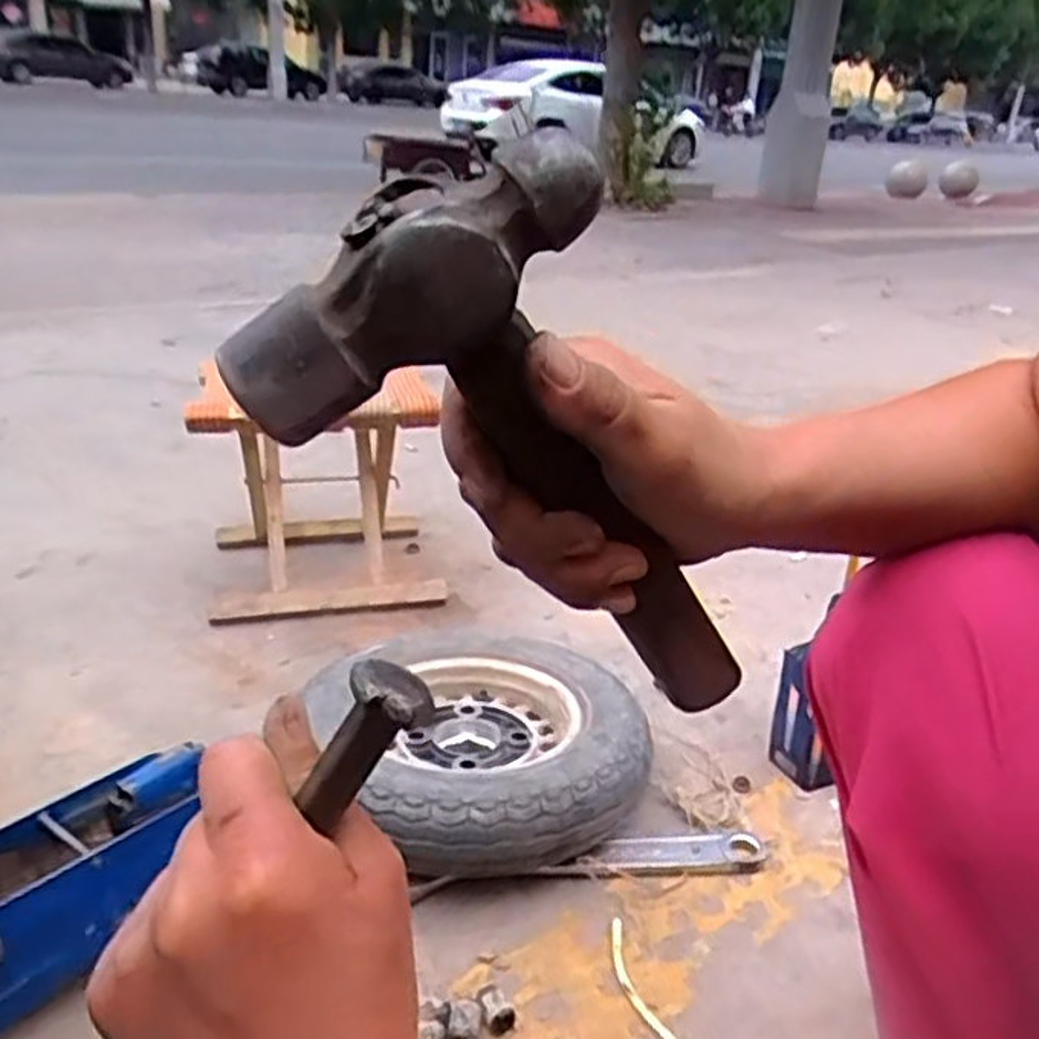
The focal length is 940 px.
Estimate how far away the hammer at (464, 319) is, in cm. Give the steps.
Edges: (534, 129), (698, 713)
Physical size across the line of sight ≈ 20.0 cm
Apparent size = sqrt((698 - 534)^2 + (713 - 129)^2) = 607 px
Depth = focal length * physical size / apparent size = 940 * 20.0 / 607 = 31.0 cm
